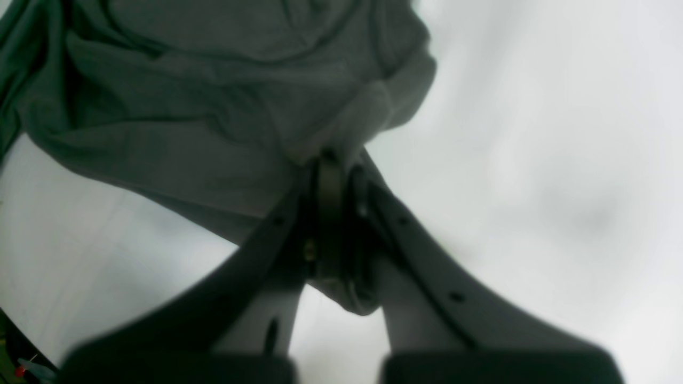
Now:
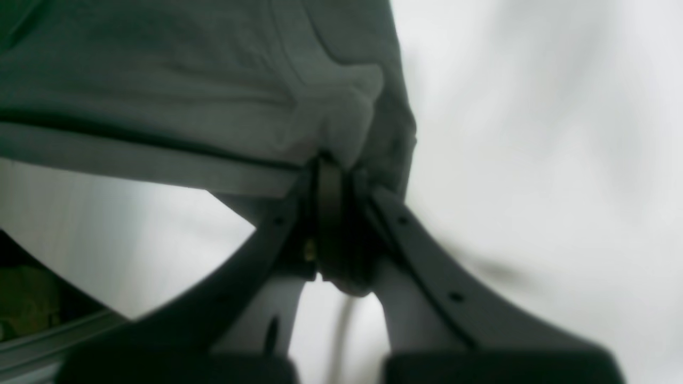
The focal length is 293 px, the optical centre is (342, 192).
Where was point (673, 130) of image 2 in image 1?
out of view
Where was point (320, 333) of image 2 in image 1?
out of view
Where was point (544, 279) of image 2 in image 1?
out of view
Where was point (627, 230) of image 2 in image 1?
out of view
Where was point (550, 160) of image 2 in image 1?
[643, 353]
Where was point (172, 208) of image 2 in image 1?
hidden
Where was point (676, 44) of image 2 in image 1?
out of view
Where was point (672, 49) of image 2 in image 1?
out of view
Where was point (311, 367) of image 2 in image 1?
out of view
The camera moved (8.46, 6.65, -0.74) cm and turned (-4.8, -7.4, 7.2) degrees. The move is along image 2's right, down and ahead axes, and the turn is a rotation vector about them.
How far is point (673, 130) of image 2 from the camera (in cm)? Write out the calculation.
In image 1: out of view, so can't triangulate
Estimated depth ≈ 12.3 cm
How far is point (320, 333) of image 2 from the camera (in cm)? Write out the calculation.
In image 1: out of view, so can't triangulate
Estimated depth ≈ 19.0 cm
